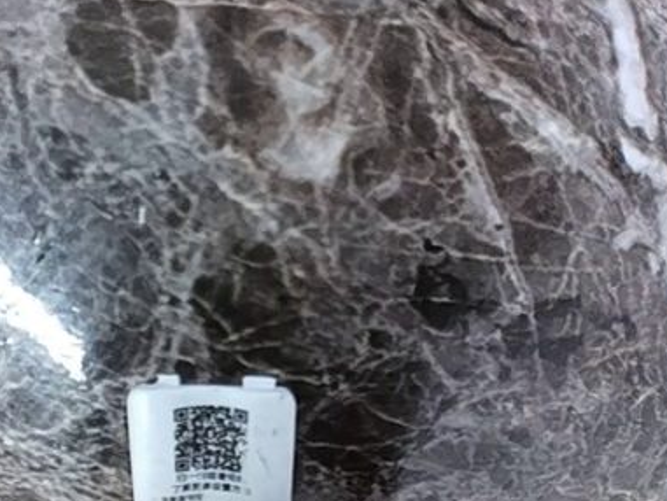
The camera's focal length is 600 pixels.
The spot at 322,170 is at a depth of 8 cm.
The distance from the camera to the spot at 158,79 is 7 cm.
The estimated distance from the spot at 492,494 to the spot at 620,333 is 3 cm.
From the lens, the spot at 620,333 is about 9 cm away.
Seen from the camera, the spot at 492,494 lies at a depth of 9 cm.
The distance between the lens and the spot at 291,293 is 8 cm.
